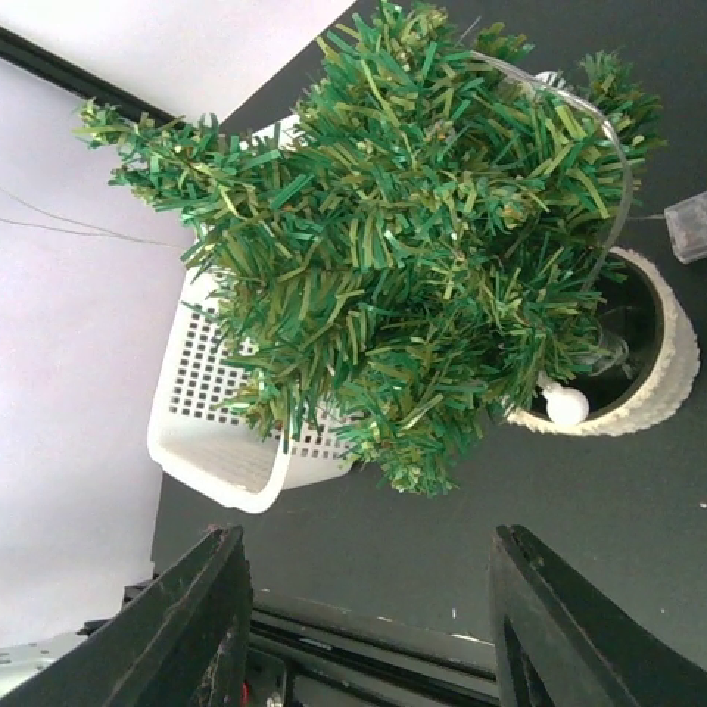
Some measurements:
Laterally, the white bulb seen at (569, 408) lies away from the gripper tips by 7.8 centimetres right.
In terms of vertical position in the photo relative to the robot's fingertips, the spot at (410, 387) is further up.
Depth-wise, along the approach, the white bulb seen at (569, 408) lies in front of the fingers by 12.0 centimetres.
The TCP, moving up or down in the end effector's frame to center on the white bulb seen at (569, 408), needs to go 4.3 centimetres down.
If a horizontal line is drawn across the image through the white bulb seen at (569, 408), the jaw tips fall below it.
